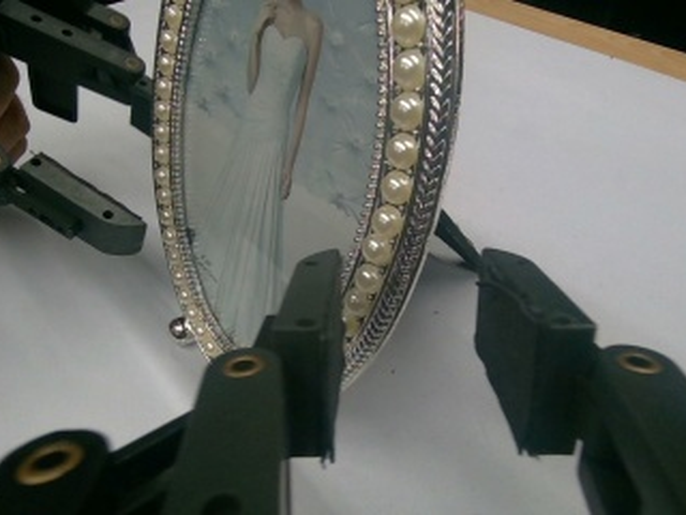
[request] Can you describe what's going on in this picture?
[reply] An ornate oval picture frame stands on a white surface, holding a picture of a woman in a long pale gown. Dark gripper jaws reach in from the bottom on either side of the frame's right edge, and another dark gripper is visible at the left. Part of a hand shows at the far left edge.
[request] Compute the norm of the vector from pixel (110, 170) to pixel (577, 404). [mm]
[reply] Approximately 284 mm
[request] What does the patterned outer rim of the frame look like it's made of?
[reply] It looks like shiny silver-coloured metal.
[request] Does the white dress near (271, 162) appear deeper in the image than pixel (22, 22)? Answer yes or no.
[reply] No
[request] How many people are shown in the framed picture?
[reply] Just one
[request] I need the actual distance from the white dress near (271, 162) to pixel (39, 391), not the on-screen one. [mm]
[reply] Approximately 133 mm
